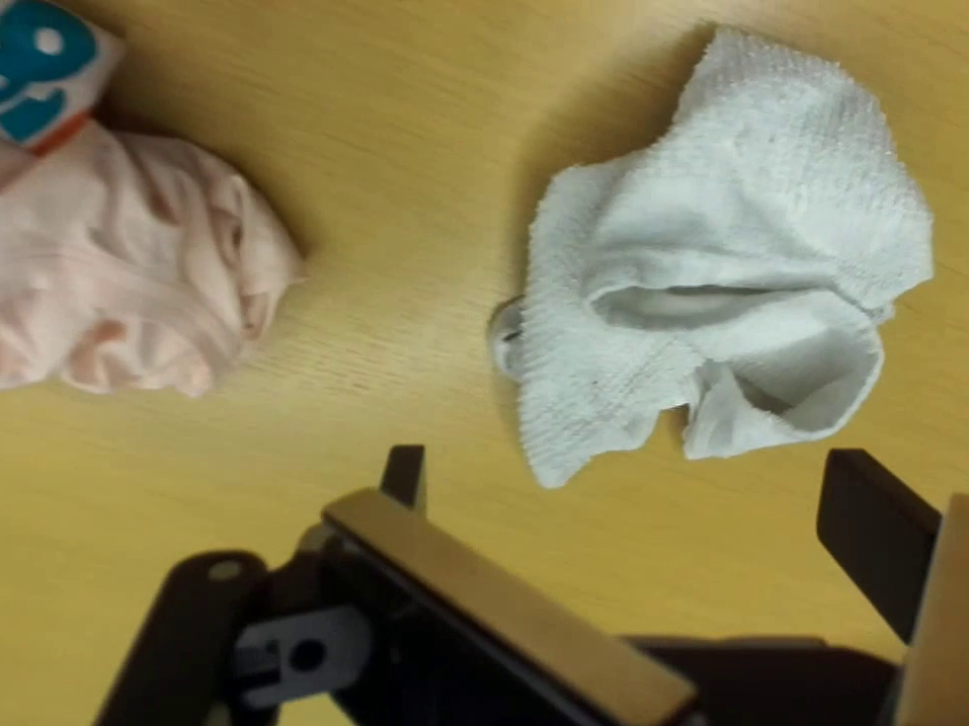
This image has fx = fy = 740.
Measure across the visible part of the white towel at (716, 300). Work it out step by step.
Actual size ≈ 16.2 cm
Opposite edges: (594, 164), (835, 432)
Size in pixels = √((835 - 594)² + (432 - 164)²) = 360 px
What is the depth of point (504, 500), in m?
0.427
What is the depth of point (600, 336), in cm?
33.5
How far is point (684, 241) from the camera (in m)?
0.307
